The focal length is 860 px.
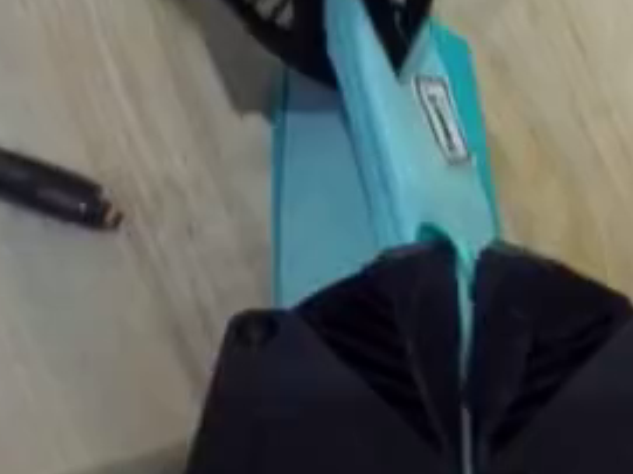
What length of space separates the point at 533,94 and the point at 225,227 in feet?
0.446

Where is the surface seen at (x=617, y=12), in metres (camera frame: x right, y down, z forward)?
(0.130, -0.098, 0.353)

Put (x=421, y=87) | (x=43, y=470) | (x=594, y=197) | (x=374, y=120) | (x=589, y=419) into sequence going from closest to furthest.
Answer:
(x=589, y=419) → (x=374, y=120) → (x=421, y=87) → (x=43, y=470) → (x=594, y=197)

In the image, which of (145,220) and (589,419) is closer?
(589,419)

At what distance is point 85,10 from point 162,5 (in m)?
0.028

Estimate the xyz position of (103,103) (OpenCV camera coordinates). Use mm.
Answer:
(-78, -50, 334)

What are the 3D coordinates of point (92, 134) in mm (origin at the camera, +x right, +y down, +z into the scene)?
(-81, -39, 333)

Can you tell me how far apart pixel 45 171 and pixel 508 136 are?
0.573 ft

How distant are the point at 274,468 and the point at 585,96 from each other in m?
0.271

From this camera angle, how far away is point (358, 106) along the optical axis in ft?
0.824

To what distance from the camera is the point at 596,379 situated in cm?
12.8

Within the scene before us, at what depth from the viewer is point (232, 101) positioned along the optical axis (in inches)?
13.29

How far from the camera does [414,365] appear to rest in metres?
0.139

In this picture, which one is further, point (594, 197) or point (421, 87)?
point (594, 197)

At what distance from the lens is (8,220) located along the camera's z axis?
1.074ft

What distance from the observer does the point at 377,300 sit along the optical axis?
0.156 metres

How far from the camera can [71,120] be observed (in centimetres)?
33.3

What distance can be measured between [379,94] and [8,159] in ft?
0.475

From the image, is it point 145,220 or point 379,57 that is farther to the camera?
point 145,220

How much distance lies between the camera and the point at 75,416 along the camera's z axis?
1.049ft

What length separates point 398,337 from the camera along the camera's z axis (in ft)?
0.477

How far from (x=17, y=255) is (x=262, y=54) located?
11.5 centimetres

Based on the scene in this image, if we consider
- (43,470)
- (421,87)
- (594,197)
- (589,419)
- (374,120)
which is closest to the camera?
(589,419)
